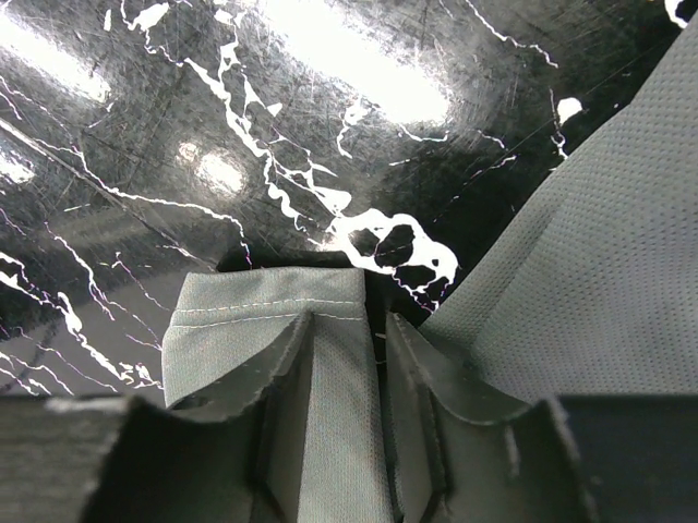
[request] Does the point at (299, 263) lie farther from the camera than the point at (629, 276)? Return a boolean.
[reply] true
[request] How far away from the viewer does the point at (362, 195) sit in millimetres? Just the number.
[reply] 136
[request] For the point at (196, 46) and the point at (541, 39), whose distance to the camera is larger?
[reply] point at (196, 46)
[request] For the log: distance between the point at (196, 46) and the point at (362, 195) in millimetres? Just the number.
[reply] 69
[request] In this picture, how far from the camera is the point at (32, 131) in millimetres? Just the number.
[reply] 162
[request] The point at (629, 276) to the point at (541, 39), how far in millimetres? Just the number.
[reply] 65
[request] i need the depth for the point at (348, 462)
Measure in millimetres. Just the number.
[reply] 149
[request] How far off is the point at (32, 131) from the point at (348, 462) in millimetres? Just the number.
[reply] 172
